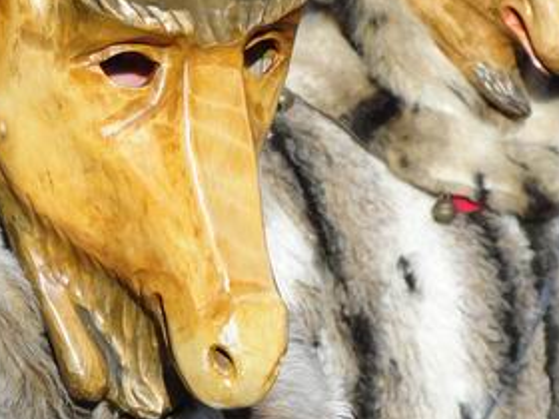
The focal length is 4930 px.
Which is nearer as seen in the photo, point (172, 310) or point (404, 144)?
point (172, 310)

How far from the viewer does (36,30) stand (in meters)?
4.85

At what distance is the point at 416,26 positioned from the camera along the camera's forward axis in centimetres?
805

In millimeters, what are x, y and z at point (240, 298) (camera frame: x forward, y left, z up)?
(4729, 37, -85)

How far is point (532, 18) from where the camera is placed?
25.9ft

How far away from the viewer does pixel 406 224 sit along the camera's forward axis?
782 cm

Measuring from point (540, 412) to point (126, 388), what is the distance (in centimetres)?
300

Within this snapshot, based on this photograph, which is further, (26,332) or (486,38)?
(486,38)

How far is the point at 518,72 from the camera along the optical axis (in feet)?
26.8

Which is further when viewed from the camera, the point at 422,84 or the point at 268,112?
the point at 422,84

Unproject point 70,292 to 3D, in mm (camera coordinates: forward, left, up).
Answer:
(4954, 210, -83)

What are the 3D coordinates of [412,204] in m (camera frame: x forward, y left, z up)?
(7.86, -0.21, 0.01)

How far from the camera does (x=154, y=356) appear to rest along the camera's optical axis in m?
4.93

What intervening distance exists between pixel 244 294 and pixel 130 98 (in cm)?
25

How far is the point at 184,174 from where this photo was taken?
190 inches

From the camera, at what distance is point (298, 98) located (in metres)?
7.86

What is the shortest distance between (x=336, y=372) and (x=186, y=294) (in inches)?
106

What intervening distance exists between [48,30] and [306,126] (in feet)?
9.91

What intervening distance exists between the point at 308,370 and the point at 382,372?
2.15 meters

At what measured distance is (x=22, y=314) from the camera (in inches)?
195

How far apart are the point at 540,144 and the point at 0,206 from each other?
10.4 ft
